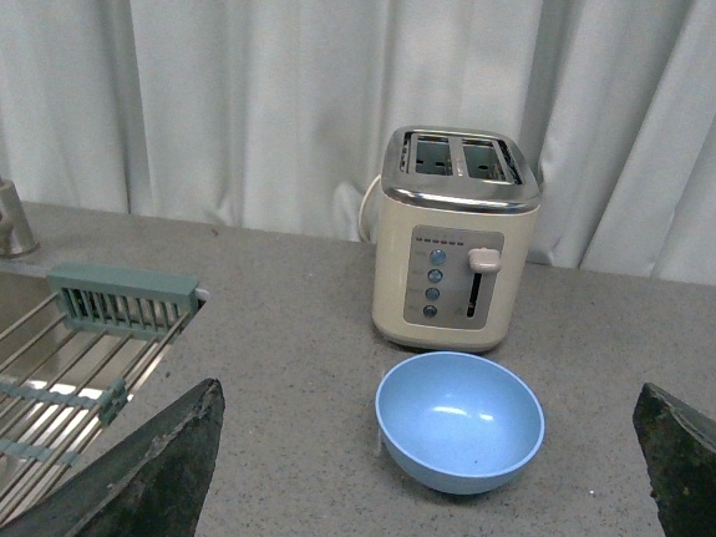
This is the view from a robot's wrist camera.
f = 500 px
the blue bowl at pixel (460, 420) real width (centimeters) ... 13.5
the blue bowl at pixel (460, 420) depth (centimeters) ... 45.7
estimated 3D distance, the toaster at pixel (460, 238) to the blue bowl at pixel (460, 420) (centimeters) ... 16.6
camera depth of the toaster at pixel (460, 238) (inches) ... 17.8
